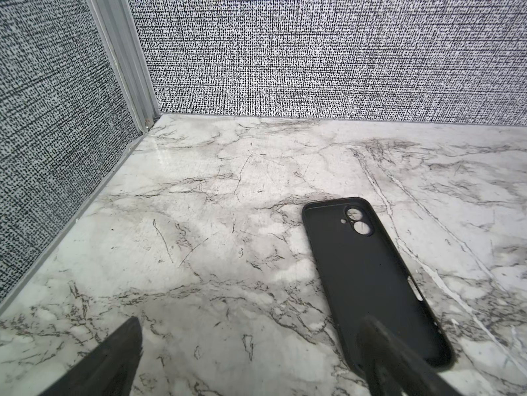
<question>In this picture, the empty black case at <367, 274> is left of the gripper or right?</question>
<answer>right</answer>
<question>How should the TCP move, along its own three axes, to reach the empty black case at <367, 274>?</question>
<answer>Right by 11.0 cm / down by 5.4 cm / forward by 8.8 cm</answer>
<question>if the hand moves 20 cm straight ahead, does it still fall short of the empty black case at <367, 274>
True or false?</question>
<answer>False</answer>
